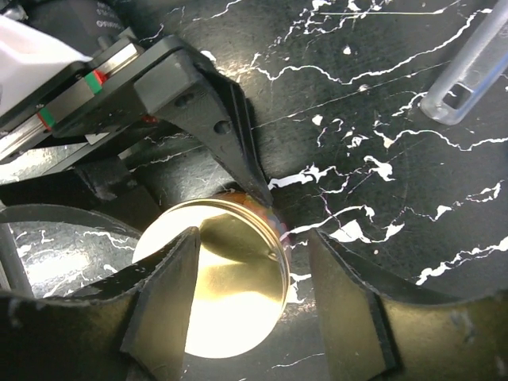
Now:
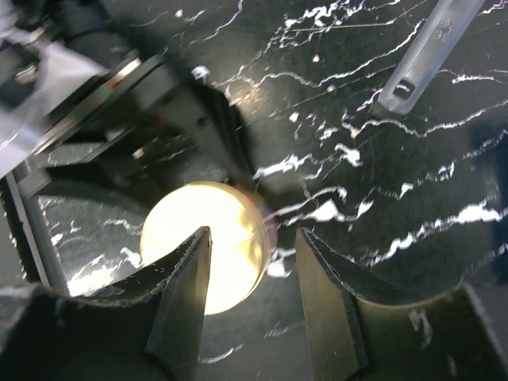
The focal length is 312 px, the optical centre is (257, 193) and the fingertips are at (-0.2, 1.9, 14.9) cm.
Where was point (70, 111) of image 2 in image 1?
[37, 111]
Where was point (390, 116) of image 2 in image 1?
[432, 125]
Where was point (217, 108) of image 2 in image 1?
[234, 107]
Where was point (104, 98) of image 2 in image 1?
[89, 95]
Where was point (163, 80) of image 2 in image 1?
[178, 73]
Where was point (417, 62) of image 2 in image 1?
[476, 64]
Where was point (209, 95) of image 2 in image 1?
[227, 92]
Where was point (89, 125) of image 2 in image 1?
[67, 131]
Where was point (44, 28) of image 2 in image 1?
out of view
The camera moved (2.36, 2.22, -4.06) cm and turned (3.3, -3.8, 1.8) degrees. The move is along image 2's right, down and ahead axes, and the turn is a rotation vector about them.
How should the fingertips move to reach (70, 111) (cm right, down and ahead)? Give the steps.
In image 1: (37, 111)
Lens distortion: small
With the camera's turn undone = (37, 111) rotated by (-3.3, 3.8, -1.8) degrees = (67, 139)
Disparity in y = 139 - 111 = 28 px
Pixels from centre = 139 - 193 = -54 px
Depth = (focal length * move down - pixels from centre * move ahead) / disparity = (312 * 2.22 - (-54) * (-4.06)) / 28 = (692.64 - 219.24) / 28 = 473.4 / 28 = 16.9 cm
Right of the camera: about -10.3 cm
Down from the camera: about -4.5 cm
Offset = (right, down, depth) - fingertips = (-10.3, -4.5, 16.9) - (-0.2, 1.9, 14.9) = (-10.1, -6.4, 2.0) cm
Between the fingers? no
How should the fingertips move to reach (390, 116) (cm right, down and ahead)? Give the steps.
In image 1: (432, 125)
Lens distortion: small
With the camera's turn undone = (432, 125) rotated by (-3.3, 3.8, -1.8) degrees = (456, 135)
Disparity in x = 456 - 390 = 66 px
Pixels from centre = 456 - 257 = 199 px
Depth = (focal length * move right - pixels from centre * move ahead) / disparity = (312 * 2.36 - 199 * (-4.06)) / 66 = (736.32 - (-807.94)) / 66 = 1544.26 / 66 = 23.4 cm
Right of the camera: about 10.1 cm
Down from the camera: about -5.8 cm
Offset = (right, down, depth) - fingertips = (10.1, -5.8, 23.4) - (-0.2, 1.9, 14.9) = (10.3, -7.7, 8.5) cm
Between the fingers? no
